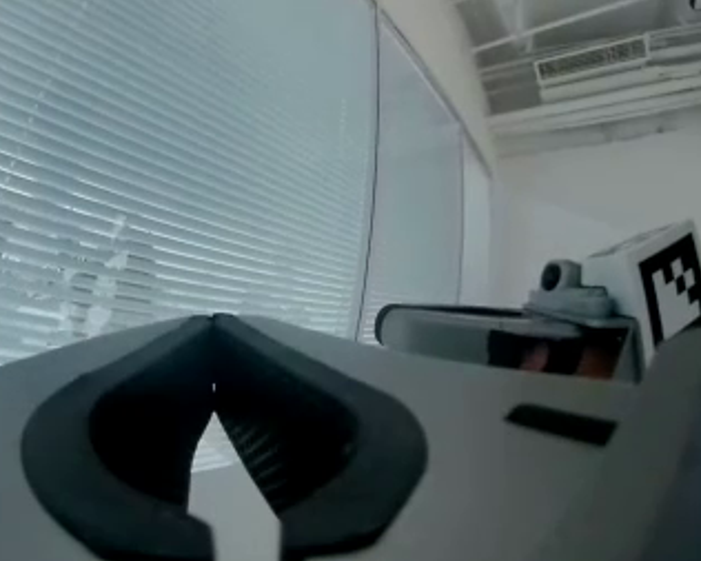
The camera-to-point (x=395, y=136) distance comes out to 128.8 cm.
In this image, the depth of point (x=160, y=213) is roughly 49.4 cm.
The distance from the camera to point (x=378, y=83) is 116.0 cm.
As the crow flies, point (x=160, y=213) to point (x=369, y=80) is 95.6 cm.
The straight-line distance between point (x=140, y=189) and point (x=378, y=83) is 103.4 cm.
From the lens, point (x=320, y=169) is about 87.5 cm away.
